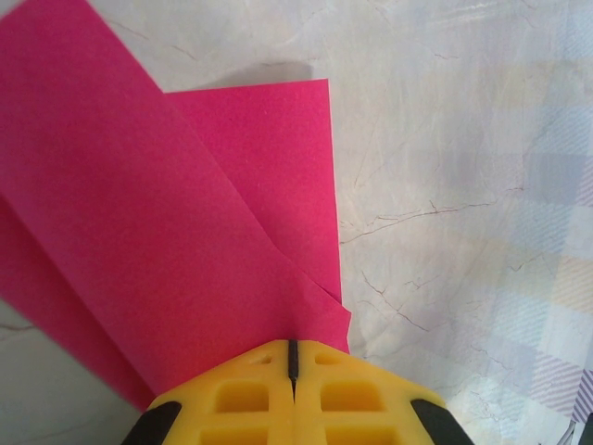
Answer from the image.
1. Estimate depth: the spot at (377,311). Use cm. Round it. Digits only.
12
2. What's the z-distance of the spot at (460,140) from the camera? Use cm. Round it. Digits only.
14
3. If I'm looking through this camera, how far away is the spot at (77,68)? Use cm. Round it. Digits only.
5
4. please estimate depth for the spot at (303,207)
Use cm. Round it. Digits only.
9
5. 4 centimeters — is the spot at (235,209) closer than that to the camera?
No
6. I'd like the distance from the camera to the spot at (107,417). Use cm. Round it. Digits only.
7
